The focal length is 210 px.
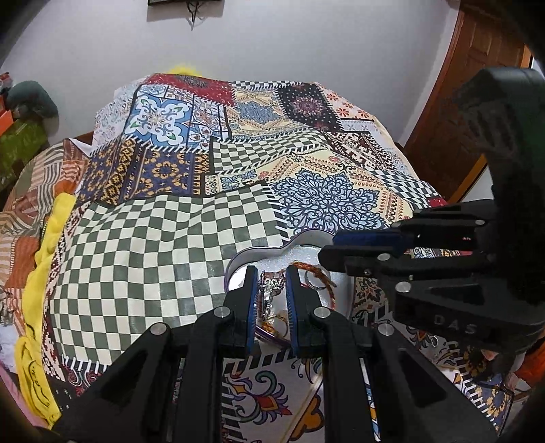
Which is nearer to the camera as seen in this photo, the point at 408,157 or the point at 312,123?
the point at 312,123

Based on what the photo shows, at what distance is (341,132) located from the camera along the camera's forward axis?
0.510 m

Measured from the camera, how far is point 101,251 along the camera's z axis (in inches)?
5.78

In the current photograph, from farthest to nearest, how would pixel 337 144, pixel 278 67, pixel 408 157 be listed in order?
pixel 408 157 > pixel 278 67 > pixel 337 144

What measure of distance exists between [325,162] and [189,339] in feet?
0.904

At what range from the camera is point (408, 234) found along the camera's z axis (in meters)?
0.117

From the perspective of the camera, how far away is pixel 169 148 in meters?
0.303

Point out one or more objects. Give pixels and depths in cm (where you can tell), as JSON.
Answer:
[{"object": "quilt-patterned bedspread", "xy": [153, 239], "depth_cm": 17.7}, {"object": "orange braided bracelet", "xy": [315, 271]}, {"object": "yellow cloth", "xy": [44, 259]}, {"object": "wooden door", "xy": [454, 62]}, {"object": "heart-shaped tin box", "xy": [273, 250], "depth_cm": 16.8}]

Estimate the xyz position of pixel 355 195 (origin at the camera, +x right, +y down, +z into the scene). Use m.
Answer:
(0.101, -0.030, 0.242)

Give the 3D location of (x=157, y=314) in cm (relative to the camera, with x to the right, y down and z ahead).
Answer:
(-9.4, 7.7, 13.9)

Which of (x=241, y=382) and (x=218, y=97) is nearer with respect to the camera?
(x=241, y=382)

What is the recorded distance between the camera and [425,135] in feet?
4.839

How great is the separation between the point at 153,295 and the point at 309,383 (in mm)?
144

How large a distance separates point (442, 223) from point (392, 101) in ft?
6.367

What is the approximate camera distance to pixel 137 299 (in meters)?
0.136

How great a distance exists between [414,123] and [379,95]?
58.8cm

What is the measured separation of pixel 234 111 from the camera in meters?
0.456

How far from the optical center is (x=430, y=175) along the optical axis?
148.5cm
